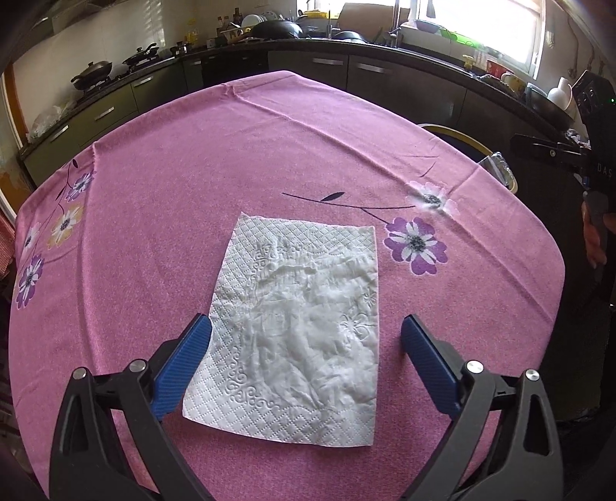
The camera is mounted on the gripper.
For this image, is the spot at 341,286 less than 20 cm away from the camera? (yes/no) Yes.
What depth would a depth sensor at the camera report for the spot at 210,431? (in centimetres) Leave out the unit. 8.1
I want to know how far the spot at 404,402 is from the camera. (in centimetres) Leave out the unit. 9.1
What is the distance between the camera and the spot at 440,251? (in centimetres) Leave out the unit. 14.4
Check if the spot at 158,74 is closer to camera than the spot at 381,91. (yes/no) No.
How far from the camera would you say the spot at 335,371 is? (in centimetres) Leave out the unit. 10.0
